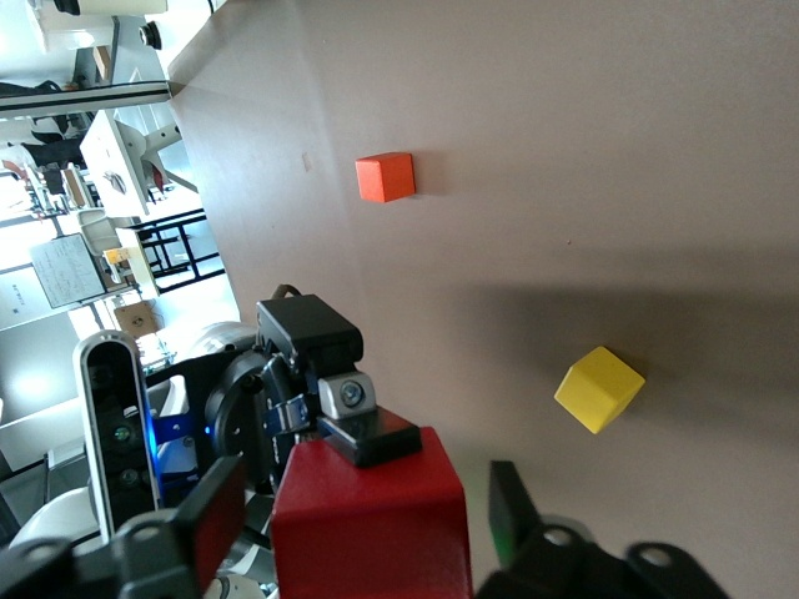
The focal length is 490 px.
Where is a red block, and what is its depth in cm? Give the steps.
Pixel: (365, 533)
Edges: (273, 524), (464, 512)
Size in the image = sqrt((464 - 273)**2 + (524 - 512)**2) = 191 px
Physical size ~ 4.6 cm
Depth = focal length * physical size / size in the image = 490 * 4.6 / 191 = 11.8 cm
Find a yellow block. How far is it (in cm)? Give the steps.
Pixel: (597, 387)
Edges: (574, 415), (620, 361)
Size in the image = sqrt((620 - 574)**2 + (415 - 361)**2) = 71 px
Physical size ~ 6.5 cm
Depth = focal length * physical size / size in the image = 490 * 6.5 / 71 = 44.9 cm
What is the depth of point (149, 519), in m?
0.164
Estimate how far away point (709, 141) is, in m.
0.327
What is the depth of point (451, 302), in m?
0.617
